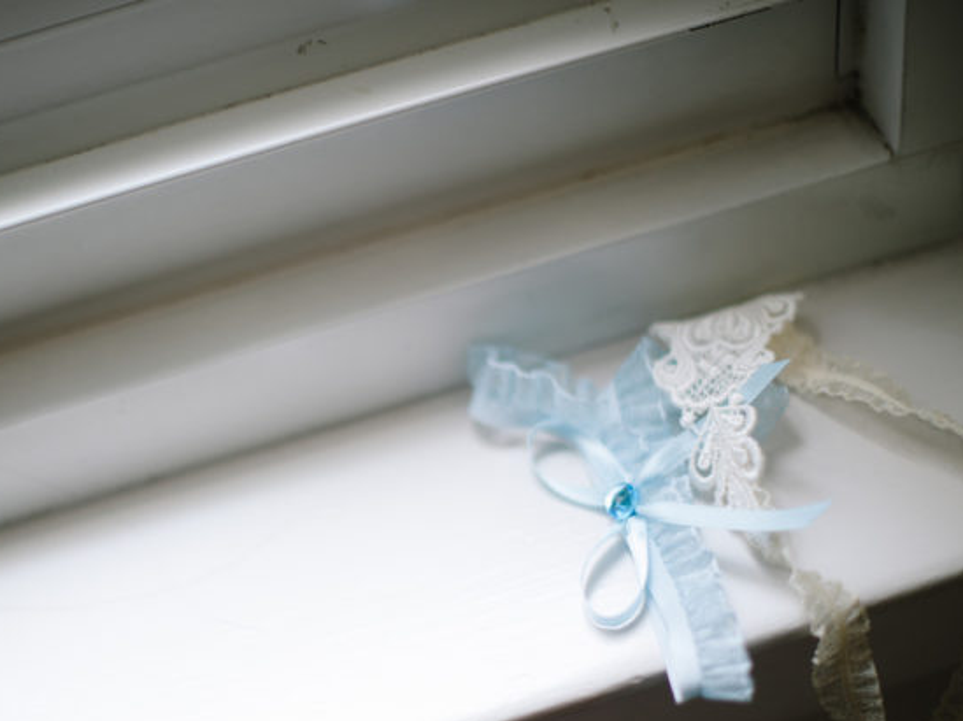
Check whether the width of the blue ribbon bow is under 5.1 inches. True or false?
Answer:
true
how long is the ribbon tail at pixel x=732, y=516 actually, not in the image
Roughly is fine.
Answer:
around 2 inches
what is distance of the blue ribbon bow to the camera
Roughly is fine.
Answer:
around 15 inches
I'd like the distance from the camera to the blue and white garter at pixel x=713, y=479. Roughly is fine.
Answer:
around 15 inches
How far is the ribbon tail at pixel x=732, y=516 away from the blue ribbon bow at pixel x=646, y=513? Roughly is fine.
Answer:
around 1 inch
